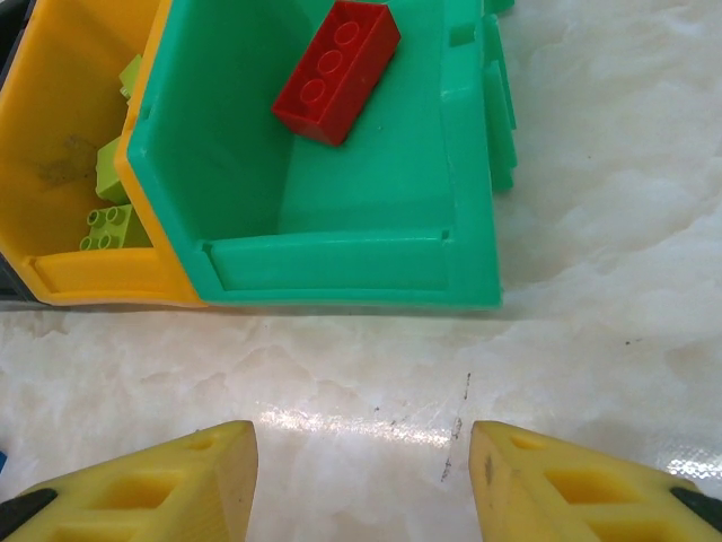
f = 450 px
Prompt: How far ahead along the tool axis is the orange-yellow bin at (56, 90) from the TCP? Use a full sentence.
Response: Along the tool axis, the orange-yellow bin at (56, 90) sits beyond the tool tip by 0.192 metres.

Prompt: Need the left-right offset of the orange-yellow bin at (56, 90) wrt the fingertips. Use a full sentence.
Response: The side-to-side move that centers the gripper on the orange-yellow bin at (56, 90) is 0.166 metres left.

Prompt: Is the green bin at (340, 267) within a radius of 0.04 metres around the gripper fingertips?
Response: No.

